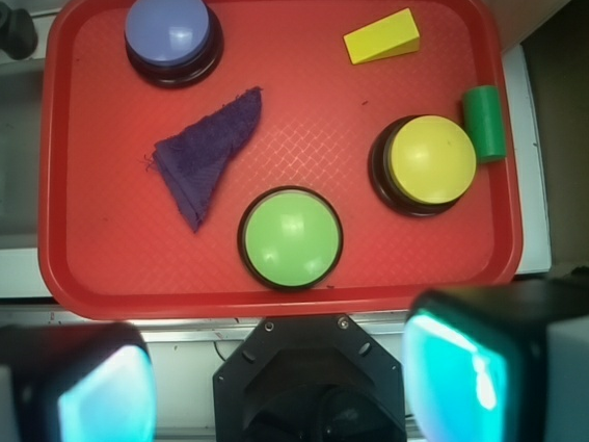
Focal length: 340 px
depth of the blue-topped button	29.4 cm
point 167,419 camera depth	30.5 cm
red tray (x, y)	90,266
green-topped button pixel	291,236
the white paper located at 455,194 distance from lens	not in view
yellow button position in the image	431,161
